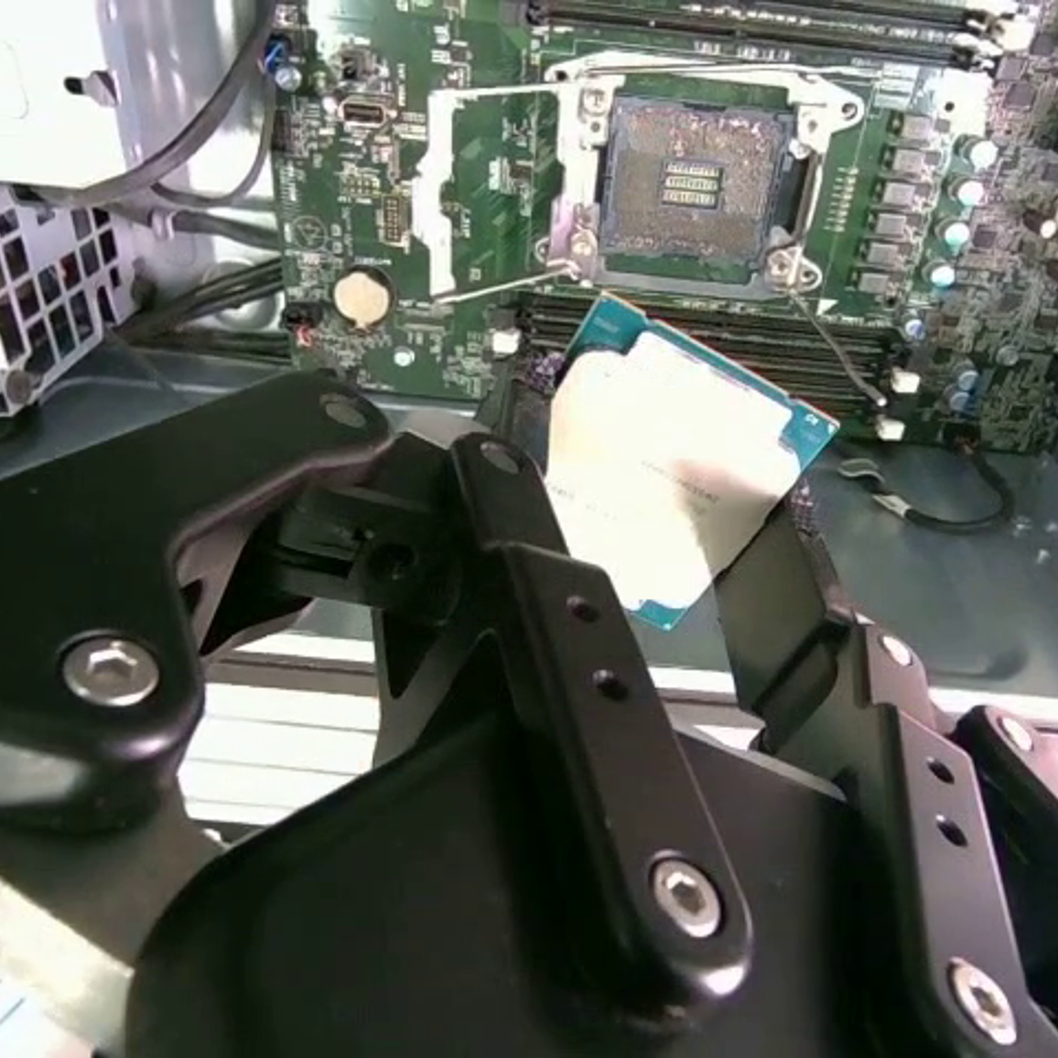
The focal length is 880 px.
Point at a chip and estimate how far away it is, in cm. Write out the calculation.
Location: (695, 175)
Edge pixels: (607, 174), (776, 190)
Span in the image = sqrt((776 - 607)^2 + (190 - 174)^2) = 170 px
True span ≈ 5.7 cm
Depth = focal length * true span / span in the image = 880 * 5.7 / 170 = 29.5 cm
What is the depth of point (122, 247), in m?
0.324
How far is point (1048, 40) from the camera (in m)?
0.265
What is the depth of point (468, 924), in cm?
6.3
